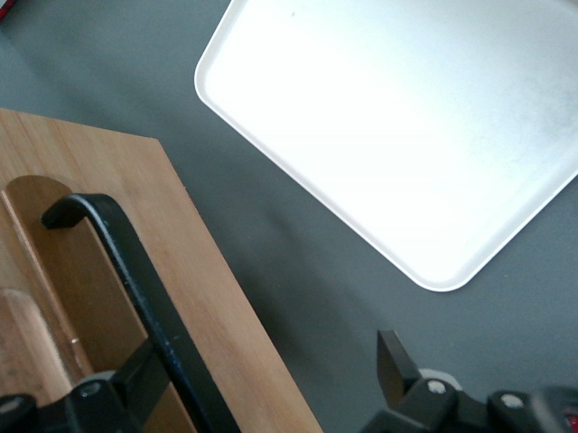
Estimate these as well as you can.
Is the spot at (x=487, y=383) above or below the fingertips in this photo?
Below.

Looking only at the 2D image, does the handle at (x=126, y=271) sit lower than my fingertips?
No.

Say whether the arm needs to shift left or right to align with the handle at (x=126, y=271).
Left.

